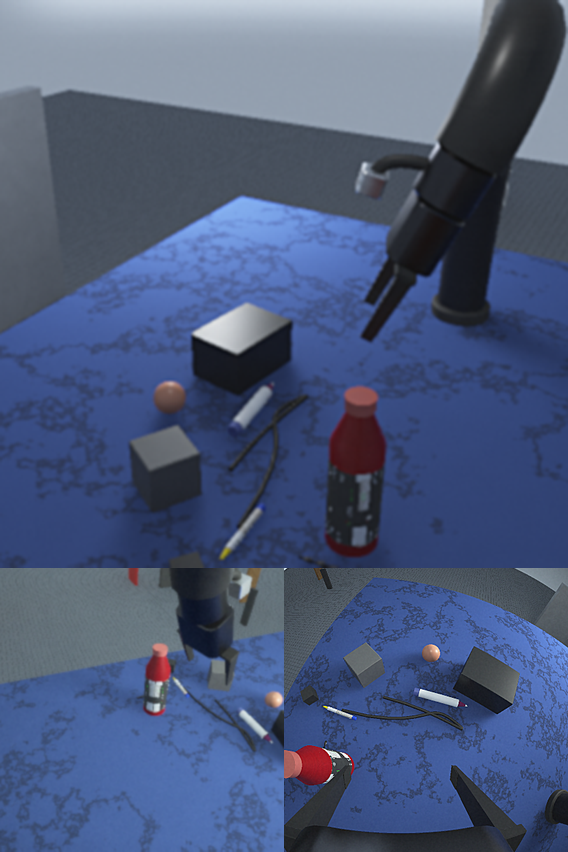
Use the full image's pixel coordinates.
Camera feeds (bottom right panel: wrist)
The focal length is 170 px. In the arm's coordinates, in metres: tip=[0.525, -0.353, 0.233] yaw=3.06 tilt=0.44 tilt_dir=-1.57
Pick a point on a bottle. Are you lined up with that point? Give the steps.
Bottle: pixel (312, 764)
Going straight down, the gripper lands at: (404, 767)
Offset right in the picture ≈ -0.105 m
Offset up in the picture ≈ 0.001 m
Picture right, in the arm's axes = (cos(yaw), sin(yaw)) = (cos(3.06), sin(3.06)) = (-0.997, 0.082)
Picture up, in the arm's axes = (-sin(yaw), cos(yaw)) = (-0.082, -0.997)
Move = offset right * picture right + offset up * picture up = -0.105 * (-0.997, 0.082) + 0.001 * (-0.082, -0.997) = (0.105, -0.010) m
New position = tip + move = (0.525, -0.353) + (0.105, -0.010) = (0.630, -0.363) m
Distance to move = sqrt(0.105^2 + (-0.010)^2) = 0.105 m
Lined up (within 0.02 m)? 0.105 >= 0.02, so no
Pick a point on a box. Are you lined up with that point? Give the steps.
Box: pixel (488, 681)
Going straight down, the gripper lands at: (404, 767)
Offset right in the picture ≈ 0.155 m
Offset up in the picture ≈ 0.148 m
Picture right, in the arm's axes = (cos(yaw), sin(yaw)) = (cos(3.06), sin(3.06)) = (-0.997, 0.082)
Picture up, in the arm's axes = (-sin(yaw), cos(yaw)) = (-0.082, -0.997)
Move = offset right * picture right + offset up * picture up = 0.155 * (-0.997, 0.082) + 0.148 * (-0.082, -0.997) = (-0.167, -0.135) m
New position = tip + move = (0.525, -0.353) + (-0.167, -0.135) = (0.358, -0.488) m
Distance to move = sqrt((-0.167)^2 + (-0.135)^2) = 0.215 m
Lined up (within 0.02 m)? 0.215 >= 0.02, so no
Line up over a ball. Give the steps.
Ball: pixel (431, 653)
Going straight down, the gripper lands at: (404, 767)
Offset right in the picture ≈ 0.056 m
Offset up in the picture ≈ 0.226 m
Picture right, in the arm's axes = (cos(yaw), sin(yaw)) = (cos(3.06), sin(3.06)) = (-0.997, 0.082)
Picture up, in the arm's axes = (-sin(yaw), cos(yaw)) = (-0.082, -0.997)
Move = offset right * picture right + offset up * picture up = 0.056 * (-0.997, 0.082) + 0.226 * (-0.082, -0.997) = (-0.074, -0.221) m
New position = tip + move = (0.525, -0.353) + (-0.074, -0.221) = (0.451, -0.574) m
Distance to move = sqrt((-0.074)^2 + (-0.221)^2) = 0.233 m
Lined up before moving (within 0.02 m)? 0.233 >= 0.02, so no
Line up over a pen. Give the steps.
Pen: pixel (340, 712)
Going straight down, the gripper lands at: (404, 767)
Offset right in the picture ≈ -0.130 m
Offset up in the picture ≈ 0.106 m
Picture right, in the arm's axes = (cos(yaw), sin(yaw)) = (cos(3.06), sin(3.06)) = (-0.997, 0.082)
Picture up, in the arm's axes = (-sin(yaw), cos(yaw)) = (-0.082, -0.997)
Move = offset right * picture right + offset up * picture up = -0.130 * (-0.997, 0.082) + 0.106 * (-0.082, -0.997) = (0.121, -0.116) m
New position = tip + move = (0.525, -0.353) + (0.121, -0.116) = (0.646, -0.469) m
Distance to move = sqrt(0.121^2 + (-0.116)^2) = 0.168 m
Lined up before moving (within 0.02 m)? 0.168 >= 0.02, so no
